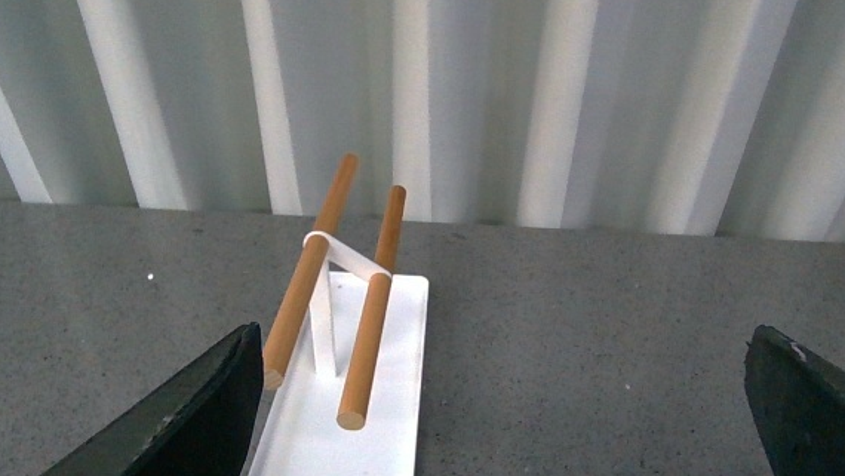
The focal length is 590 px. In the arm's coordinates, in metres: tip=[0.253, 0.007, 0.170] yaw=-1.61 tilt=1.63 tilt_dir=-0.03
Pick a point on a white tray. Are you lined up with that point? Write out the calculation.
White tray: pixel (343, 455)
Going straight down, the gripper lands: below the picture
Offset right in the picture ~ -0.072 m
Offset up in the picture ~ 0.214 m
Picture right, in the arm's axes = (cos(yaw), sin(yaw)) = (cos(-1.61), sin(-1.61)) = (-0.039, -0.999)
Picture up, in the arm's axes = (-sin(yaw), cos(yaw)) = (0.999, -0.039)
Move = offset right * picture right + offset up * picture up = -0.072 * (-0.039, -0.999) + 0.214 * (0.999, -0.039) = (0.217, 0.064) m
Goal = tip + move = (0.253, 0.007) + (0.217, 0.064) = (0.470, 0.071) m
Distance to move = sqrt(0.217**2 + 0.064**2) = 0.226 m
Lined up (within 0.02 m)? 0.226 >= 0.02, so no
